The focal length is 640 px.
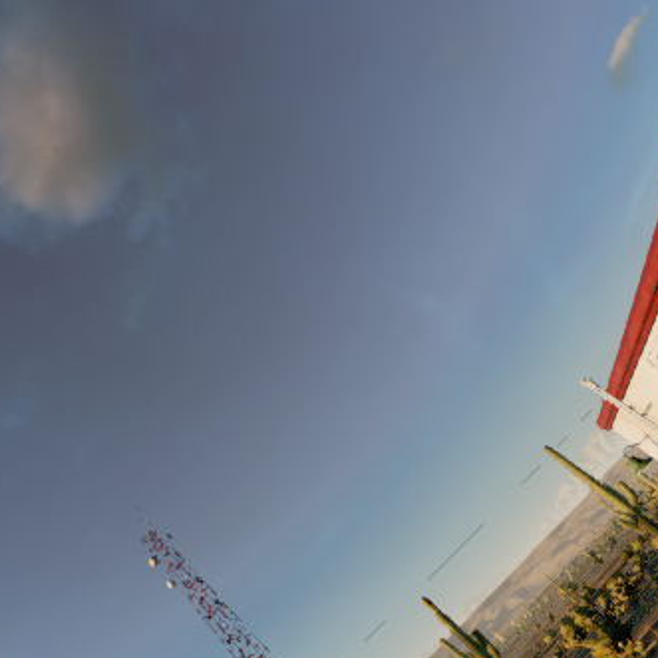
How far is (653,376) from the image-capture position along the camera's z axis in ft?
28.4

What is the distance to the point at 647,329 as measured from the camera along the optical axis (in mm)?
7515

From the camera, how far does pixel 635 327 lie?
7.62 m

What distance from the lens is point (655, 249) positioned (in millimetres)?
6044
